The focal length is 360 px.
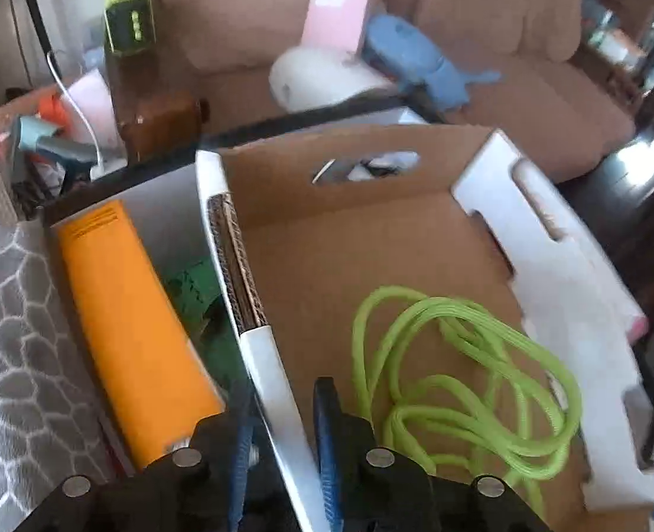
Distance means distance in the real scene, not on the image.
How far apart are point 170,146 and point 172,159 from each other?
0.185 meters

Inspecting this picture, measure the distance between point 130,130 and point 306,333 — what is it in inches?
11.53

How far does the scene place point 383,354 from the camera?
164 millimetres

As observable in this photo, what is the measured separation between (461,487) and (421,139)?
180 millimetres

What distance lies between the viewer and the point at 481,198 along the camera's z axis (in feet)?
0.751

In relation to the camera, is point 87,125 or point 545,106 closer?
point 87,125

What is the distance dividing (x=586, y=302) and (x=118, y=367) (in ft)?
0.766

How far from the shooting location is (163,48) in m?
0.387

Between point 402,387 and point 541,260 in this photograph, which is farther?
point 541,260

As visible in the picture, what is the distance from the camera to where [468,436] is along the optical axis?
154mm

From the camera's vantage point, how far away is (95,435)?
0.197m

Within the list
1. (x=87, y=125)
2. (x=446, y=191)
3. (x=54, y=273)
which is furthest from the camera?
(x=87, y=125)

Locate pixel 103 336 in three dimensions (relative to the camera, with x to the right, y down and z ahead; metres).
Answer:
(-0.088, 0.027, 0.123)

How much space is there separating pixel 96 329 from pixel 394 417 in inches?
5.48

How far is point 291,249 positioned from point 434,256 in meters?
0.089

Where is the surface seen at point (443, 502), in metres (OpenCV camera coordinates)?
(0.027, 0.050, 0.065)

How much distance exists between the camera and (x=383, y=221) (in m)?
0.222

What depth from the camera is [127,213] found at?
0.590ft

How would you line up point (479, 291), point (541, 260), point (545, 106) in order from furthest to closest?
point (545, 106), point (479, 291), point (541, 260)

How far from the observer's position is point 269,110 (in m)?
0.582

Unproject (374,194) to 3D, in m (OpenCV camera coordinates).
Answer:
(0.029, -0.044, 0.219)

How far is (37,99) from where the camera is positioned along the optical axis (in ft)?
1.591
